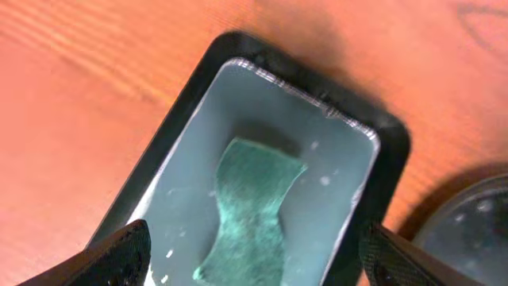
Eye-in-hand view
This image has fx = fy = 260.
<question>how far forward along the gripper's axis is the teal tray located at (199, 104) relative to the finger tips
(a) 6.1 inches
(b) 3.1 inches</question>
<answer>a</answer>
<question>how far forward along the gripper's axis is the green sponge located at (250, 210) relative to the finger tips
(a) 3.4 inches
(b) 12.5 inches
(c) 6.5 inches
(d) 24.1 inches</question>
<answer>a</answer>
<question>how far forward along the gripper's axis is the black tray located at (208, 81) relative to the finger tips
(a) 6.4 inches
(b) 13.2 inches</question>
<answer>a</answer>
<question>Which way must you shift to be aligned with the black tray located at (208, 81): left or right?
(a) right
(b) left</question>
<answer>b</answer>
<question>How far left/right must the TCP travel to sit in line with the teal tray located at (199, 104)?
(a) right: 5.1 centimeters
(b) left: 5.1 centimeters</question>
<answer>b</answer>
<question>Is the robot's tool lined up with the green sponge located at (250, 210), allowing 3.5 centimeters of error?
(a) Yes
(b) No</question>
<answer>b</answer>
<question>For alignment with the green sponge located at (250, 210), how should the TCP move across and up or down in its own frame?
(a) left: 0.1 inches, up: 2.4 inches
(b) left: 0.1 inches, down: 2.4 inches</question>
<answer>b</answer>
